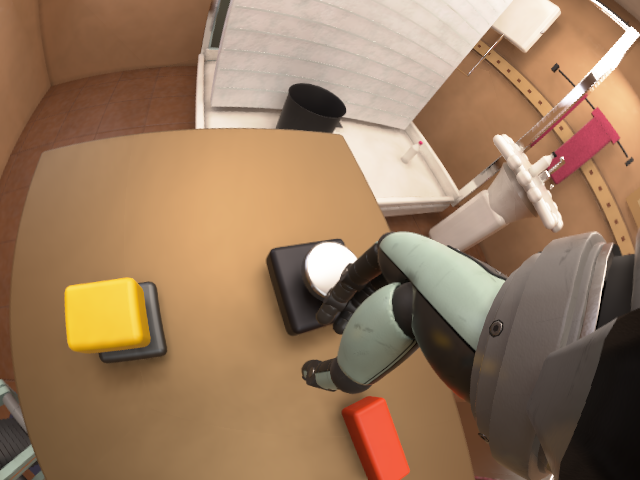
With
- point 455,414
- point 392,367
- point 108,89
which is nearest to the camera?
point 392,367

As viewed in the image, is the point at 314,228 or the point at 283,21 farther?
the point at 283,21

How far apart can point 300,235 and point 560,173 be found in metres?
2.088

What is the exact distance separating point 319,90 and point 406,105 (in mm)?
813

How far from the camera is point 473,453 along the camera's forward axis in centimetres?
62.9

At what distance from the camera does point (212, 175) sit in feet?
1.057

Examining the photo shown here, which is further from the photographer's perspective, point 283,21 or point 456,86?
point 456,86

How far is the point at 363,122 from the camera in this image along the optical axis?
1.819m

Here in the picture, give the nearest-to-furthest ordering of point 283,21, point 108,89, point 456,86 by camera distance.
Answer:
point 283,21 < point 108,89 < point 456,86

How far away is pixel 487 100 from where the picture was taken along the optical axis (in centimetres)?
168.2

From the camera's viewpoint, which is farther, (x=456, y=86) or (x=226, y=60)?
(x=456, y=86)

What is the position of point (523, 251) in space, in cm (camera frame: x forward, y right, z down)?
(165.6, 175.9, 9.9)

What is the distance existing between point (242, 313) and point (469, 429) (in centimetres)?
131.8

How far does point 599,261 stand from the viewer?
0.027 metres

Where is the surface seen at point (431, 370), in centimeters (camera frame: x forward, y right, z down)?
(31.5, 16.8, 19.7)

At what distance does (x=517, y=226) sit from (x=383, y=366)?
2330 mm

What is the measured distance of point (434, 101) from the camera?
2.197 meters

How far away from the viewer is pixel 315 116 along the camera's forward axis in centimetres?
112.3

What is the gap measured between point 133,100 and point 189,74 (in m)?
0.580

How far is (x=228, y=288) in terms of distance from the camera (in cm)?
26.5

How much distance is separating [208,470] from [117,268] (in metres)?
0.241

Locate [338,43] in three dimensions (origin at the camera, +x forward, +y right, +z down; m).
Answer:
(1.078, 0.102, -1.085)

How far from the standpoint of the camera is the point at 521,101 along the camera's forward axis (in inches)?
55.04
